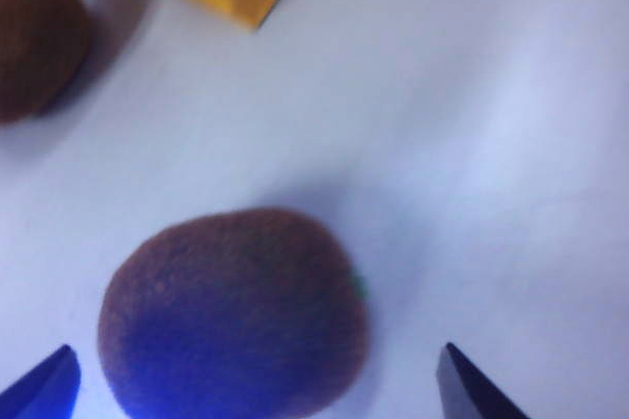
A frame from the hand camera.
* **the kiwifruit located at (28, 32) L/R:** Left
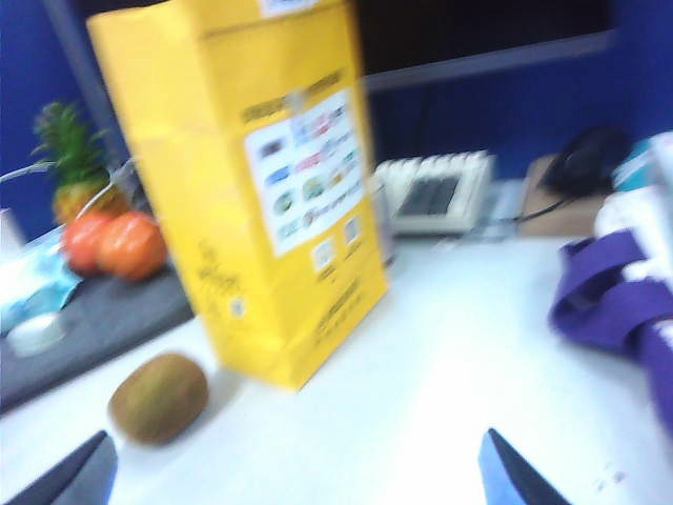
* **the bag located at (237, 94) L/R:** Left
